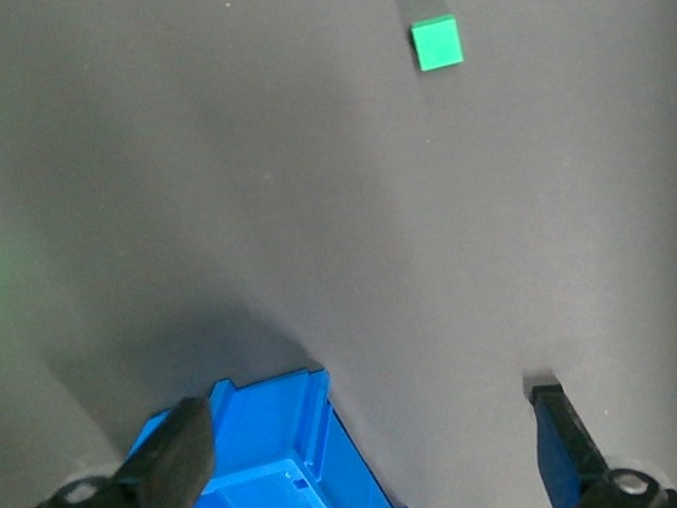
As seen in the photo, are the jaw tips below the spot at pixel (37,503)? no
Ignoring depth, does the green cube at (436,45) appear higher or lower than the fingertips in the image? higher
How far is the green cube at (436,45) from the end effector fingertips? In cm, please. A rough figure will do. 38 cm
